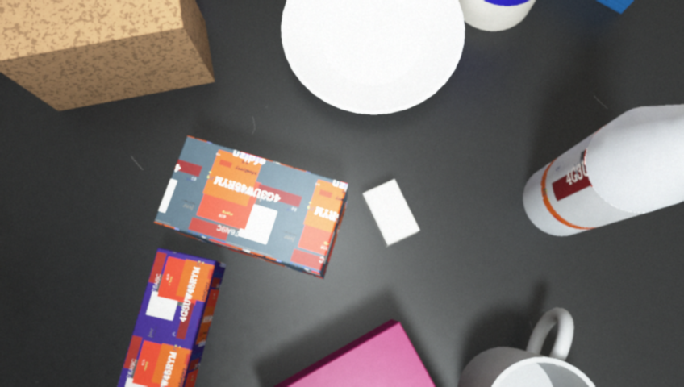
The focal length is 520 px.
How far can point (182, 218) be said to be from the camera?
356 mm

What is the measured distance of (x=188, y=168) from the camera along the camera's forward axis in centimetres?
36.3

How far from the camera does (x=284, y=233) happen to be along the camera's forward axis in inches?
13.93

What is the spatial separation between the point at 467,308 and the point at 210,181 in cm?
22.5

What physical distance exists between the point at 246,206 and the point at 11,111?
0.256 meters

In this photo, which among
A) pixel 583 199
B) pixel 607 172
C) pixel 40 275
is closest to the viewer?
pixel 607 172

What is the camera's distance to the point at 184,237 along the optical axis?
43.2 cm

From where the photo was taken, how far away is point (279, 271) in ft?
1.397

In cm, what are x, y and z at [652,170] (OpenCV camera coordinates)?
(16.6, -1.2, 27.8)

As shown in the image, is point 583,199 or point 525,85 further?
point 525,85

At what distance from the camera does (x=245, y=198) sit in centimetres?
35.9

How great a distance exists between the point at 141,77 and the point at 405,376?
0.309 meters

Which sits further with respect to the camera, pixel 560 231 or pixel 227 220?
pixel 560 231

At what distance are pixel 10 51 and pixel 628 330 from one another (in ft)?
1.667

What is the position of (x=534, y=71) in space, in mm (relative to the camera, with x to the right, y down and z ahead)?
(171, -108, 462)

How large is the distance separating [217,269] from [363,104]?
17.9cm

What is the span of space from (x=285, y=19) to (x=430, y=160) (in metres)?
0.173

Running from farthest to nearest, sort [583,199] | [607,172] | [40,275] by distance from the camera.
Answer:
[40,275] → [583,199] → [607,172]

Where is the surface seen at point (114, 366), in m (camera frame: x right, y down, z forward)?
(-0.180, 0.136, 0.411)

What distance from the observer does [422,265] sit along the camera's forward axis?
427mm

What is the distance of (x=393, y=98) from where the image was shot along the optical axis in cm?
44.0

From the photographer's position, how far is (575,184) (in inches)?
13.45
